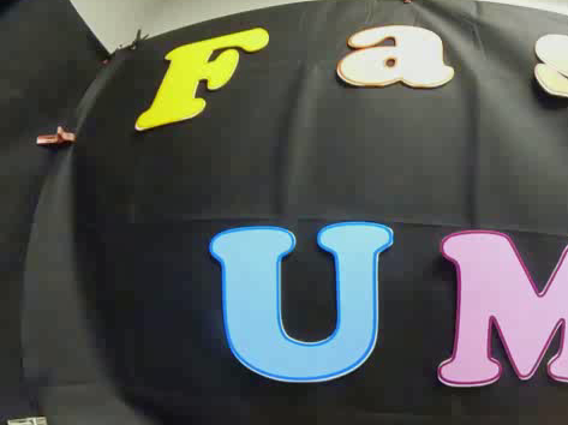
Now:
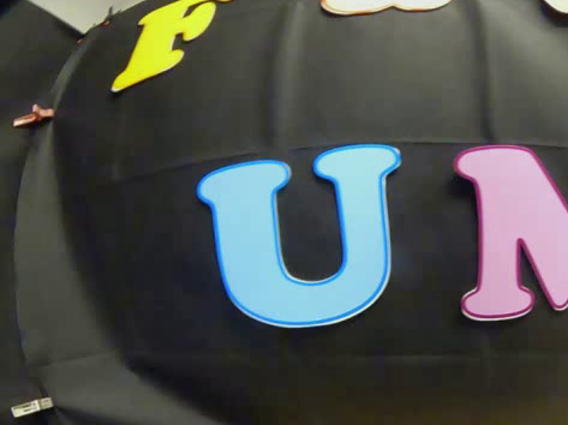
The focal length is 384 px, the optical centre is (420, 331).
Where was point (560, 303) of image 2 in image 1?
[524, 373]
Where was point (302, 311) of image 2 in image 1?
[296, 368]
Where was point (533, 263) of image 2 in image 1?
[503, 338]
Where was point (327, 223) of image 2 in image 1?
[324, 292]
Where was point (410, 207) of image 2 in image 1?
[398, 282]
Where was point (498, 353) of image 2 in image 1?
[467, 414]
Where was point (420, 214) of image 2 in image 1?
[407, 289]
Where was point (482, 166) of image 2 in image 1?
[463, 250]
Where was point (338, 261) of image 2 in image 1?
[331, 326]
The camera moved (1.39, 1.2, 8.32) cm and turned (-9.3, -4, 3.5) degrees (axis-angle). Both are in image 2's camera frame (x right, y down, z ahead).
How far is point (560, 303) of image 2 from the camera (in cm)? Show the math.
Match in image 1: (524, 373)
Lens distortion: too large to triangulate
Estimated depth ≈ 60.4 cm
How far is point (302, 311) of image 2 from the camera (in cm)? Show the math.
Match in image 1: (296, 368)
Lens distortion: too large to triangulate
Estimated depth ≈ 61.1 cm
